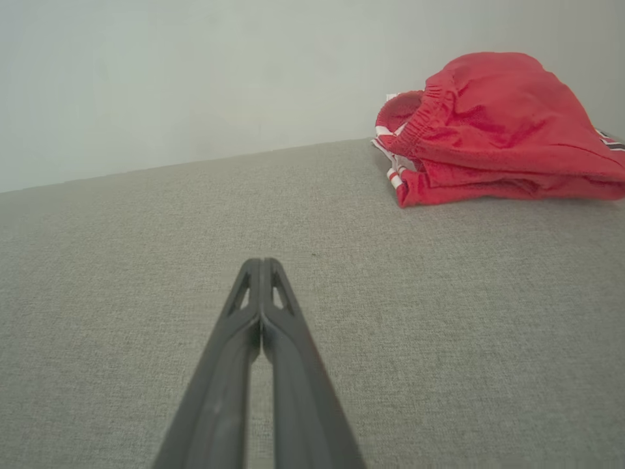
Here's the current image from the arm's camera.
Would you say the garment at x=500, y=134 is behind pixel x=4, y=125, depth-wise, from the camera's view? no
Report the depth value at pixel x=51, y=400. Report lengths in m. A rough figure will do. roughly 0.16m
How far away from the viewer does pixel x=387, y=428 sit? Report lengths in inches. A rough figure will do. roughly 6in
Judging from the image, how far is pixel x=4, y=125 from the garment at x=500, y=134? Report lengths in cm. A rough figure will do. roughly 78cm
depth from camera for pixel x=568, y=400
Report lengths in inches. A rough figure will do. roughly 6in
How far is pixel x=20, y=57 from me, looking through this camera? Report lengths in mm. roughly 461mm
